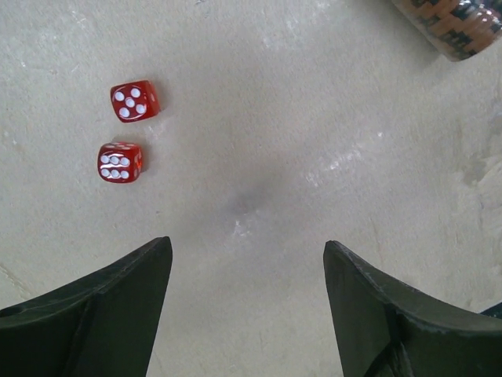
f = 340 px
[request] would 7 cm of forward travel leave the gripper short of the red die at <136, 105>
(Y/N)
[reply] N.
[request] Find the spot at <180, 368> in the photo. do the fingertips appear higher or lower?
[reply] Higher.
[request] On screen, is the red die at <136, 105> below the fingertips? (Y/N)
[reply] N.
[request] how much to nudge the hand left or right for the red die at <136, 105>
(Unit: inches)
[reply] 2.1 in to the left.
